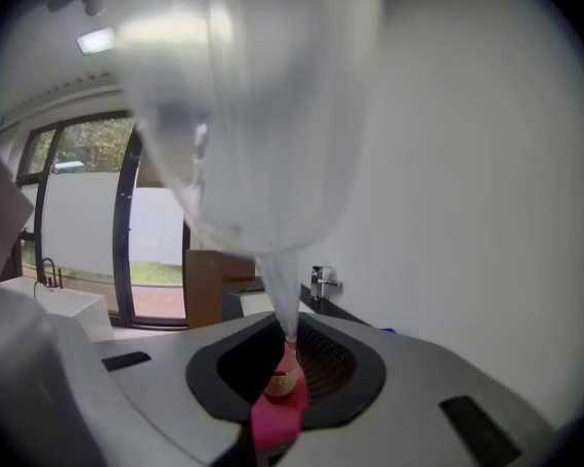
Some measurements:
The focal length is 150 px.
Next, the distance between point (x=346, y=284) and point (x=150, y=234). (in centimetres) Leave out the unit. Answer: 193.8
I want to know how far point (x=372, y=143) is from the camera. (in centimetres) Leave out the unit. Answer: 54.6
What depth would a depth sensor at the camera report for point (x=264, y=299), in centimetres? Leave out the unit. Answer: 77.9
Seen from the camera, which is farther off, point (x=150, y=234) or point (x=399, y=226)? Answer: point (x=150, y=234)
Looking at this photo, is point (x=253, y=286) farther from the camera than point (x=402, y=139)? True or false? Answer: True
